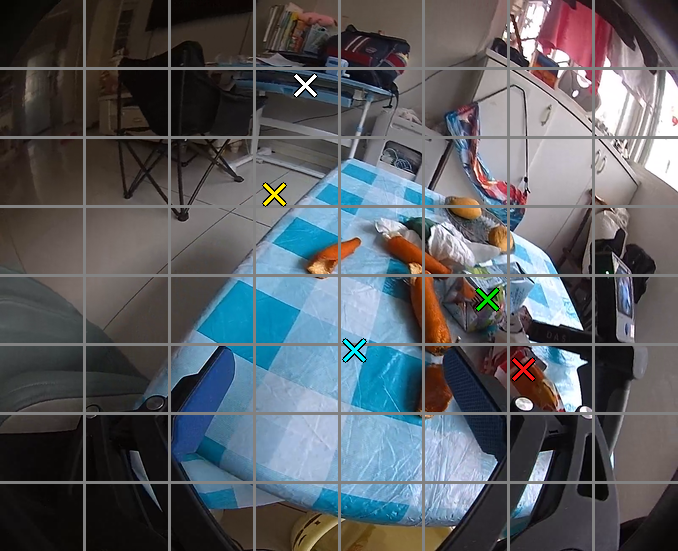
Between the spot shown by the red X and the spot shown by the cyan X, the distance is 141mm.
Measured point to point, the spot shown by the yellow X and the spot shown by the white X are 531mm apart.
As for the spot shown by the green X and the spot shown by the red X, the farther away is the spot shown by the green X.
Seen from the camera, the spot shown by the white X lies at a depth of 886mm.
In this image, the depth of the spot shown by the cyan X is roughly 182mm.
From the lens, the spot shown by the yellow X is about 1160mm away.
